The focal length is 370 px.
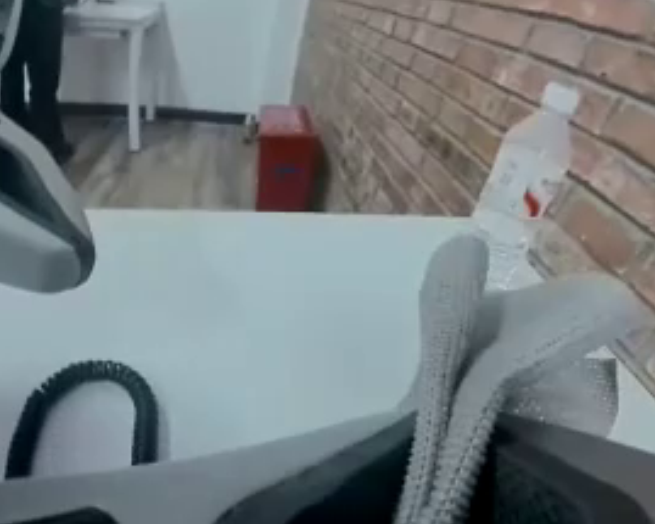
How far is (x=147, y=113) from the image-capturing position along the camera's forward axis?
2.53 meters

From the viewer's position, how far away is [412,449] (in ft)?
0.27

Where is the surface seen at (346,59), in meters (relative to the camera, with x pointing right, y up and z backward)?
(0.039, 0.723, -1.229)

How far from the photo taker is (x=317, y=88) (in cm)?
166.2

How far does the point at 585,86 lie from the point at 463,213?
0.956 ft

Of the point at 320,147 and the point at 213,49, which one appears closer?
the point at 320,147

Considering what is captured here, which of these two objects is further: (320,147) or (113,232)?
(320,147)

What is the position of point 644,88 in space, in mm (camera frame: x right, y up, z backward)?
(311, 178, -256)

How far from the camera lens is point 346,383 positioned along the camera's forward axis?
0.901ft

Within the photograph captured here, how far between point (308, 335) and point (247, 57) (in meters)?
2.58

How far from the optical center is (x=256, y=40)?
2.30 m

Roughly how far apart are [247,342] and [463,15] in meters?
0.65

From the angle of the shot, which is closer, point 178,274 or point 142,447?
point 142,447

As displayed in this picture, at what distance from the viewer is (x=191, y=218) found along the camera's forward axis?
16.13 inches

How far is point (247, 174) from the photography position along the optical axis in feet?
6.97

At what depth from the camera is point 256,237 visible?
15.77 inches

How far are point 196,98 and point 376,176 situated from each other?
2109 mm

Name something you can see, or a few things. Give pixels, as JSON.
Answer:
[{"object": "grey cloth", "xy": [485, 337]}]
